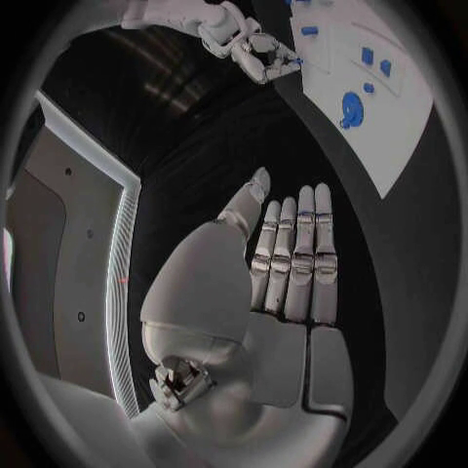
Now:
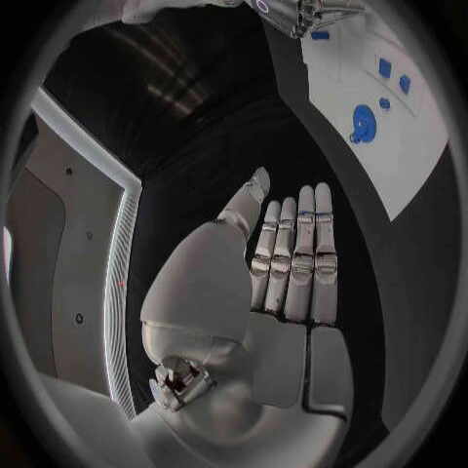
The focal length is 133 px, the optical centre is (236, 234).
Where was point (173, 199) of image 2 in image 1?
[172, 195]
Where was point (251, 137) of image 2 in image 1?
[248, 132]
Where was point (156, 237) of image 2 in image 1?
[156, 233]
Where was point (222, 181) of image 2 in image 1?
[221, 175]
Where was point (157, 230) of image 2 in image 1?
[157, 226]
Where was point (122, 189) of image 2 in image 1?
[121, 187]
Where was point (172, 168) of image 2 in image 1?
[170, 165]
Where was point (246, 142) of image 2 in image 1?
[243, 137]
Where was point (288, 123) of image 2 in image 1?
[284, 116]
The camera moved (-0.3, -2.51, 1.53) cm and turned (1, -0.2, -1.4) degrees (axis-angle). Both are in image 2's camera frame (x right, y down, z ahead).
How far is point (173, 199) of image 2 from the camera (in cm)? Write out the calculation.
In image 1: (172, 195)
Lens distortion: too large to triangulate
Depth ≈ 111.1 cm
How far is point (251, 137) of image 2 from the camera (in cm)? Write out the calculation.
In image 1: (248, 132)
Lens distortion: too large to triangulate
Depth ≈ 87.7 cm
